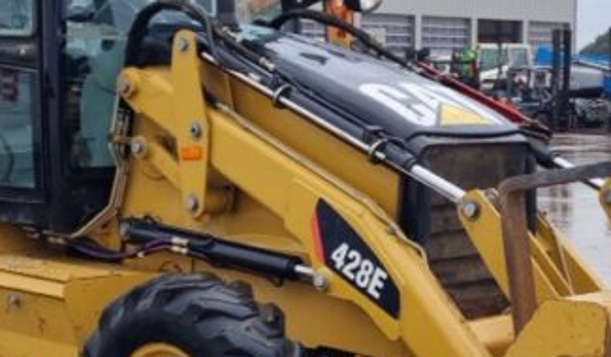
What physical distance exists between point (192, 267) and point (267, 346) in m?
0.96

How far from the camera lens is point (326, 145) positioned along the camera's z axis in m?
5.36

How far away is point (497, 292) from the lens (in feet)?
17.9

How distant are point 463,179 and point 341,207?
56 centimetres

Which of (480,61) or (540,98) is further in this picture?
(480,61)

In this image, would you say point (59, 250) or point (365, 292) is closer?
point (365, 292)

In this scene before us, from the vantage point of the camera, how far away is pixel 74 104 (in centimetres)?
591

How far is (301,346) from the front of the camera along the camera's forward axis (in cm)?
491

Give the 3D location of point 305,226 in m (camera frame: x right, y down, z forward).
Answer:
(0.00, 0.16, 5.15)

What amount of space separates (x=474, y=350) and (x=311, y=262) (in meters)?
0.74

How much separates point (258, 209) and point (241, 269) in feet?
0.77

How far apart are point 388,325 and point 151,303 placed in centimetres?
78

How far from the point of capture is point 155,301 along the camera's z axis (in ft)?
16.4

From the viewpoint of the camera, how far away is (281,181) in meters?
5.24

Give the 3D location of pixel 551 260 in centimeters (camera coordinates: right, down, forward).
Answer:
(91, 30, 564)

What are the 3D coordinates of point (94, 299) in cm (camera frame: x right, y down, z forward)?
(-77, 44, 559)

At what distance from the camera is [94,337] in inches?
206

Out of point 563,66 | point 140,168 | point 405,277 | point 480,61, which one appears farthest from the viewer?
point 480,61

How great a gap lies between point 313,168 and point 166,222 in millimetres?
773

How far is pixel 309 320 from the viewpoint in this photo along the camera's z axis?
17.6 ft

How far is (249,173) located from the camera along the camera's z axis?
5327 mm

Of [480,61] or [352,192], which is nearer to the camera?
[352,192]

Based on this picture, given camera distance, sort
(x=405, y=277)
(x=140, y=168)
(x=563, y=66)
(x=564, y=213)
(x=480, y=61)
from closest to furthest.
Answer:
1. (x=405, y=277)
2. (x=140, y=168)
3. (x=564, y=213)
4. (x=563, y=66)
5. (x=480, y=61)
